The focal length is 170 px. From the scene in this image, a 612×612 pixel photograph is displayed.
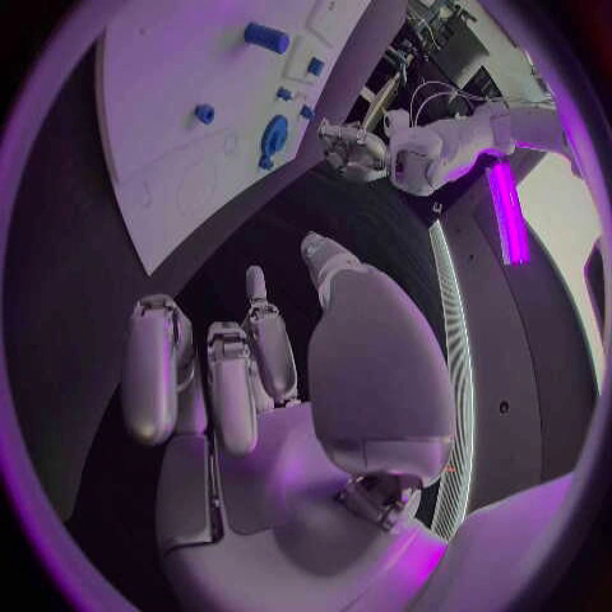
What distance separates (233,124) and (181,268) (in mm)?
191

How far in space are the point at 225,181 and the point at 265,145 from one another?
0.269ft

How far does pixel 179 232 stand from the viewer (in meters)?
0.182

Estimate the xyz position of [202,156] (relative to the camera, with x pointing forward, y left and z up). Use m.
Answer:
(0.142, 0.107, 0.131)

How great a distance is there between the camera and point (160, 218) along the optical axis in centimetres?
13.8

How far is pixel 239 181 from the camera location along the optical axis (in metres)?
0.244

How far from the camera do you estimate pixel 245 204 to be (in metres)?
0.330

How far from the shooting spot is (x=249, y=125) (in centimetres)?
17.3

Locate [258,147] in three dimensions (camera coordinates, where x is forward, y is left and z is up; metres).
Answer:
(0.226, 0.068, 0.204)

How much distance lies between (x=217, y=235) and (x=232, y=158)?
0.134m

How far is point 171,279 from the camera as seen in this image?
22.6cm

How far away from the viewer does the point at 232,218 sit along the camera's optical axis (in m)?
0.316

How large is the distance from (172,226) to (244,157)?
132 millimetres

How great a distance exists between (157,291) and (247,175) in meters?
0.208

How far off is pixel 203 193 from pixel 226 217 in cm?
10.9

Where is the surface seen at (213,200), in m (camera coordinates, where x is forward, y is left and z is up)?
(0.214, 0.127, 0.123)

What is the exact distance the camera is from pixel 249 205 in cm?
34.9

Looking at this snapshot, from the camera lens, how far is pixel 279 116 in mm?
207
